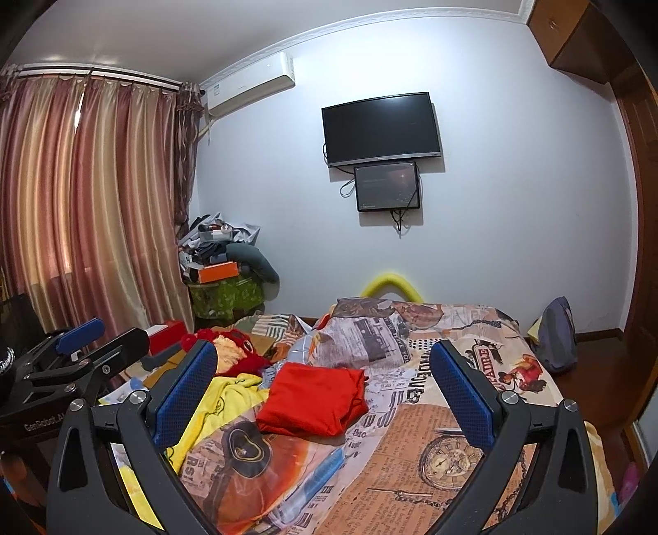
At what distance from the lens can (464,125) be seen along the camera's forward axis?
1.209 metres

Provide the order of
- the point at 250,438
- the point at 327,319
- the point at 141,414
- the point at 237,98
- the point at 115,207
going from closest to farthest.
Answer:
the point at 141,414, the point at 250,438, the point at 327,319, the point at 115,207, the point at 237,98

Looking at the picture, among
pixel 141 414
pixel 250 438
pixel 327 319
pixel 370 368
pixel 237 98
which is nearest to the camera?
pixel 141 414

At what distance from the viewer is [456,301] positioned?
1.499 meters

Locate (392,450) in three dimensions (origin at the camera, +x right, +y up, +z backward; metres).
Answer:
(0.132, -0.330, -0.367)

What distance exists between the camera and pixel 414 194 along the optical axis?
1388mm

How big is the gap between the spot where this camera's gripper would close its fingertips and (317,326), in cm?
82.6

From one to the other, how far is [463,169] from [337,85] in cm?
105.2

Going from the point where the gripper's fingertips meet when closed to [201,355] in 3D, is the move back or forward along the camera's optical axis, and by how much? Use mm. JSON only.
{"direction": "back", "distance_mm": 25}

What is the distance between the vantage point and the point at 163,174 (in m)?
1.703

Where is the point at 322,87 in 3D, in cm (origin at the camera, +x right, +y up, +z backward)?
(1.0, 133.9, -149.8)

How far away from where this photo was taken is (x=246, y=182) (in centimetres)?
192.8

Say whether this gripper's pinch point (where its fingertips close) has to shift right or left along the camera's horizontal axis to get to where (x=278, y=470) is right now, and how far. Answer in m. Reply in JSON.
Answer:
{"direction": "left", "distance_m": 0.084}

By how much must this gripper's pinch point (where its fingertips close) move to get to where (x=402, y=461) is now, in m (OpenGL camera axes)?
(0.143, -0.300, -0.205)

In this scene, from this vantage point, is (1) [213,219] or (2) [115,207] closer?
(2) [115,207]

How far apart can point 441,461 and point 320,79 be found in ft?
6.952

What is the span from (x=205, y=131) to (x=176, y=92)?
56.9 centimetres

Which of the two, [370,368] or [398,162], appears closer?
[370,368]

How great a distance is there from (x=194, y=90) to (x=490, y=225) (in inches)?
108.38

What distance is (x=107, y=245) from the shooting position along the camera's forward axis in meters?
1.262

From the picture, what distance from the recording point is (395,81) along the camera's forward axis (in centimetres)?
129.8

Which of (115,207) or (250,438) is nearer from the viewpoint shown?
(250,438)

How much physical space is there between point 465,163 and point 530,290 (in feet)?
3.096

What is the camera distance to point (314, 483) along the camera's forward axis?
332mm

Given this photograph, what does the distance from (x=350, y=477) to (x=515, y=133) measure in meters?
1.870

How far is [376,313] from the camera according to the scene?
888 millimetres

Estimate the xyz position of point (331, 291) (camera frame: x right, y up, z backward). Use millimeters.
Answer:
(73, -154, -1850)
